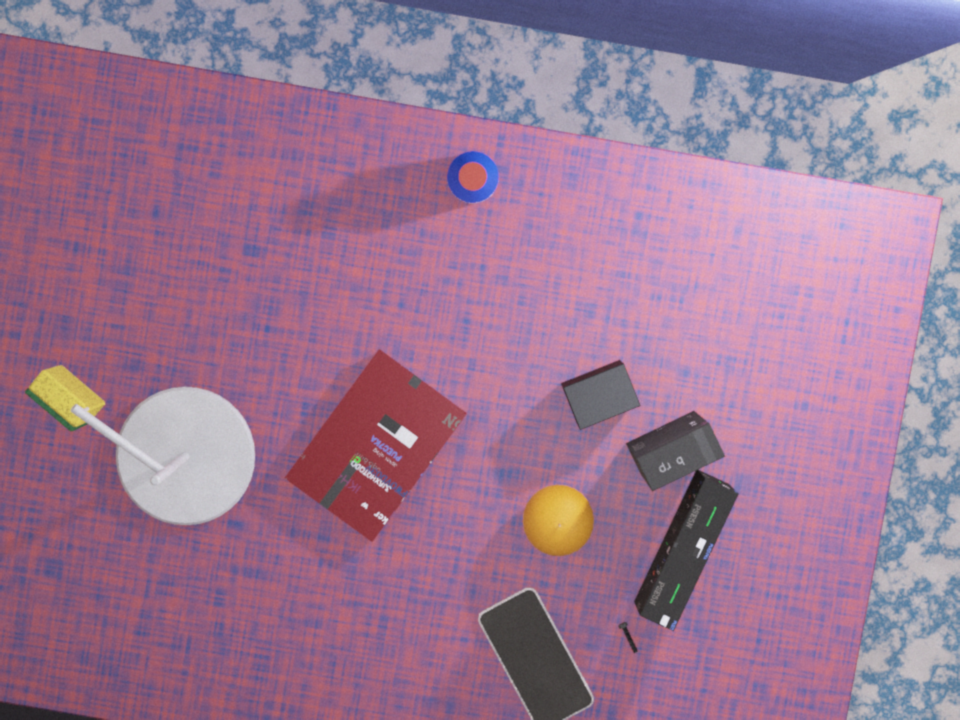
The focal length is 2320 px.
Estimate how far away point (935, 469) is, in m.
3.523
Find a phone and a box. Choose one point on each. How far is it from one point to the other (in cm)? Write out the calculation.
Phone: pixel (535, 657), depth ~ 260.1 cm
Box: pixel (675, 450), depth ~ 242.1 cm
Gap across the image ~ 27.8 cm
Depth gap = 260.1 - 242.1 = 18.0 cm
Total distance = sqrt(gap across the image**2 + depth gap**2) = sqrt(27.8**2 + 18.0**2) = 33.1 cm
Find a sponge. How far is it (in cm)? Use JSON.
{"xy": [63, 396], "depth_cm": 241.1}
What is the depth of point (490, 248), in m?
2.582
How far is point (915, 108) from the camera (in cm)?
349.2
